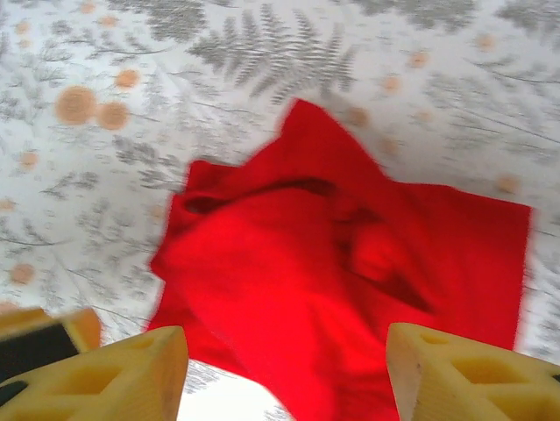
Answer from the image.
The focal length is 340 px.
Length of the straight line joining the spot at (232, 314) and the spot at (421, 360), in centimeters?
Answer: 17.4 cm
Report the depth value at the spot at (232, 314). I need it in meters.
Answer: 0.230 m
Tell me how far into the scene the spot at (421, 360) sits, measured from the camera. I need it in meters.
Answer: 0.072 m
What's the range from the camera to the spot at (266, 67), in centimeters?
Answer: 32.1 cm
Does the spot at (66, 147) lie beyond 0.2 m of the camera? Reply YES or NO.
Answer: YES
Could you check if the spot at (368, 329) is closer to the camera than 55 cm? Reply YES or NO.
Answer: YES
